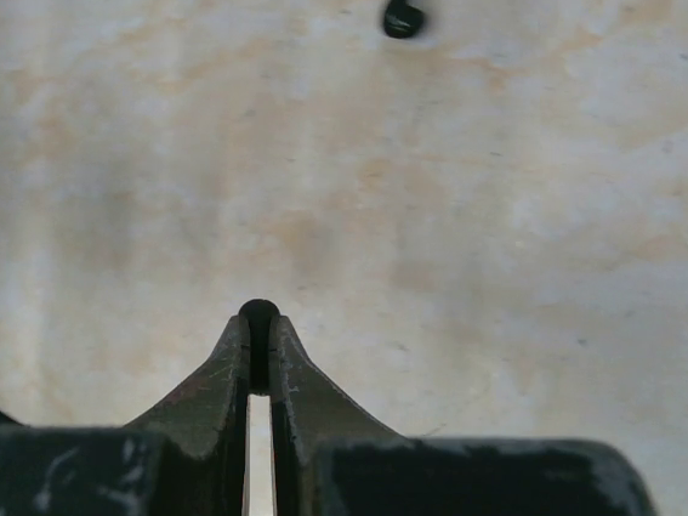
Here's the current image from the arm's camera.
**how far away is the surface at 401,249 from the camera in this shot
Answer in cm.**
~22.9cm

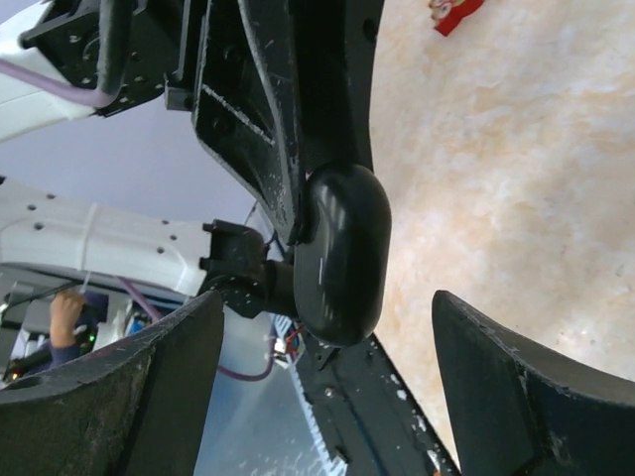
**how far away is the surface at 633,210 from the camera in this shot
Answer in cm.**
~25.4cm

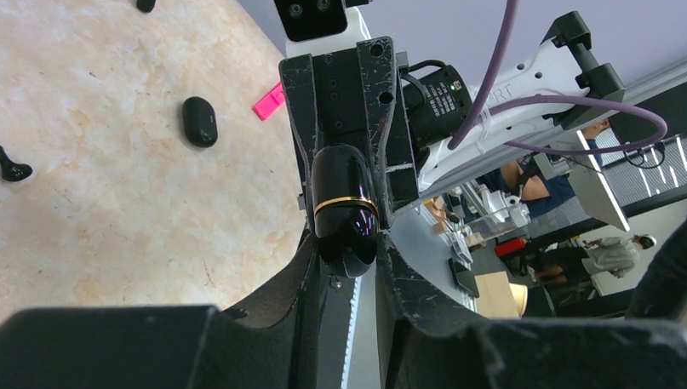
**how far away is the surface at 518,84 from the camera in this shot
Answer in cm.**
~35.6cm

